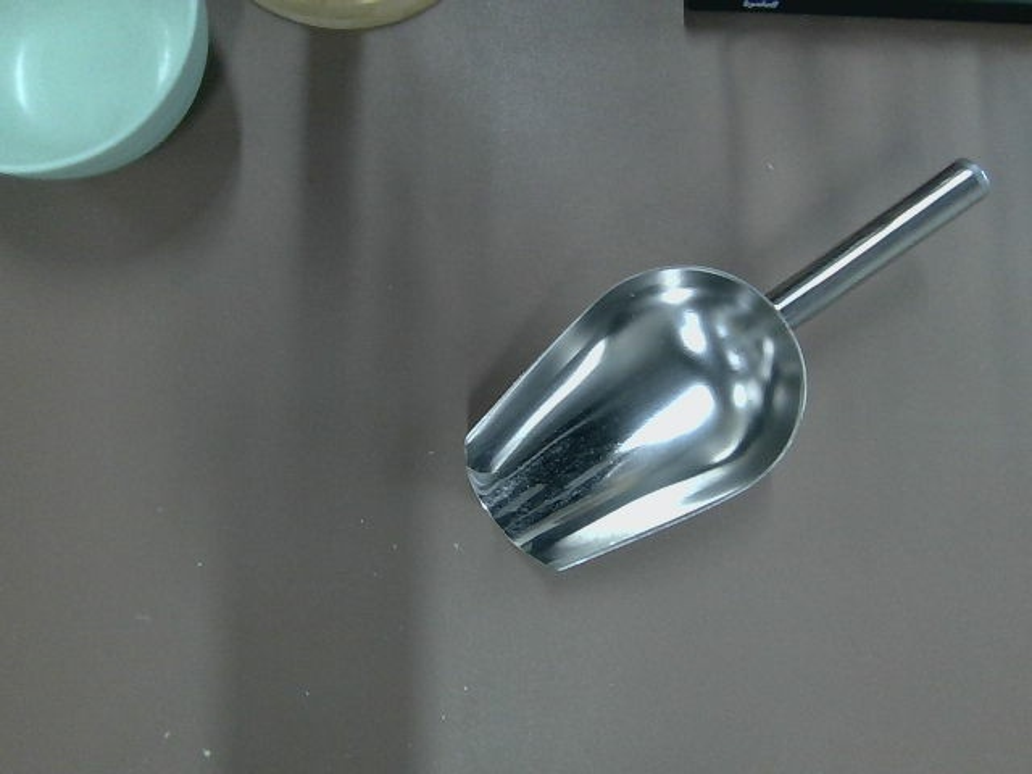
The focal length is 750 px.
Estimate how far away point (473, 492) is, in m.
0.336
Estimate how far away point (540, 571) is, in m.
0.334
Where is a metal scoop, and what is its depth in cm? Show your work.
Location: (661, 407)
Endpoints: (699, 268), (786, 450)
Apparent span = sqrt((786 - 699)^2 + (450 - 268)^2) = 202 px
Physical span ≈ 8.0 cm
Depth = focal length * physical span / apparent span = 750 * 8.0 / 202 = 29.7 cm
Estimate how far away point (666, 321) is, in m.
0.313
